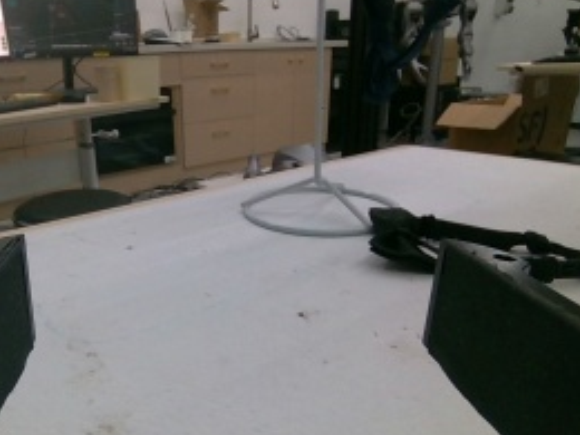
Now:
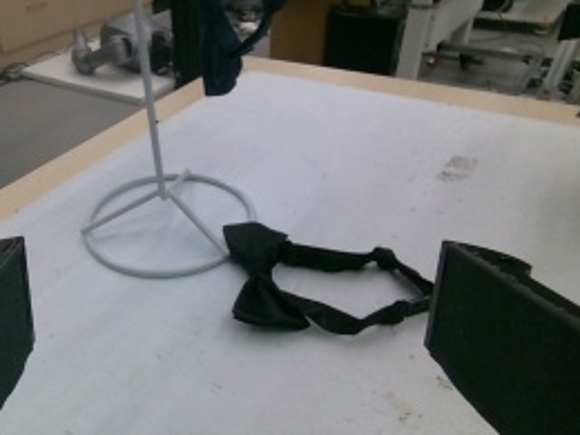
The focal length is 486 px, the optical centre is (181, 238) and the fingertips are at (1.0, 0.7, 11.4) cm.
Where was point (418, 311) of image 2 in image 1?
[568, 273]
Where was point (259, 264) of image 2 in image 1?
[401, 224]
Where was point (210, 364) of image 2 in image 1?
[342, 279]
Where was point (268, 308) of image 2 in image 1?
[404, 246]
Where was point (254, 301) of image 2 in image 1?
[391, 241]
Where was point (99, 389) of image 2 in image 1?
[238, 279]
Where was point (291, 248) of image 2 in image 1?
[433, 223]
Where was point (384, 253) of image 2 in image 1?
[536, 237]
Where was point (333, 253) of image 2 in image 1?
[479, 230]
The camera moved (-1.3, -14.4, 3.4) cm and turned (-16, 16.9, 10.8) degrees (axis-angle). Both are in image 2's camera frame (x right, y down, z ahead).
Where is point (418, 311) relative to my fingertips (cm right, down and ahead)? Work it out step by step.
In image 1: (568, 273)
Lens distortion: small
With the camera's turn undone = (568, 273) rotated by (16, -16.9, -10.8) degrees = (371, 89)
Disparity in y = 89 − 311 = -222 px
Pixels from centre = 89 − 238 = -149 px
Depth = (focal length × move down − pixels from centre × move ahead) ÷ disparity = (486 × (-14.4) − (-149) × 3.4) ÷ (-222) = (-6998.4 − (-506.6)) ÷ (-222) = -6491.8 ÷ (-222) = 29.2 cm
Right of the camera = (x − centre x) × depth ÷ focal length = (418 − 181) × 29.2 ÷ 486 = 14.2 cm
Down from the camera = (y − centre y) × depth ÷ focal length = (311 − 238) × 29.2 ÷ 486 = 4.4 cm
From the fingertips = (right, down, depth) − fingertips = (14.2, 4.4, 29.2) − (1.0, 0.7, 11.4) = (13.2, 3.7, 17.8) cm
Between the fingers? no
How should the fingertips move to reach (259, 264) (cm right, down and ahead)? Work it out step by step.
In image 1: (401, 224)
Lens distortion: small
With the camera's turn undone = (401, 224) rotated by (16, -16.9, -10.8) degrees = (233, 63)
Disparity in y = 63 − 264 = -201 px
Pixels from centre = 63 − 238 = -175 px
Depth = (focal length × move down − pixels from centre × move ahead) ÷ disparity = (486 × (-14.4) − (-175) × 3.4) ÷ (-201) = (-6998.4 − (-595)) ÷ (-201) = -6403.4 ÷ (-201) = 31.9 cm
Right of the camera = (x − centre x) × depth ÷ focal length = (259 − 181) × 31.9 ÷ 486 = 5.1 cm
Down from the camera = (y − centre y) × depth ÷ focal length = (264 − 238) × 31.9 ÷ 486 = 1.7 cm
From the fingertips = (right, down, depth) − fingertips = (5.1, 1.7, 31.9) − (1.0, 0.7, 11.4) = (4.1, 1.0, 20.5) cm
Between the fingers? no
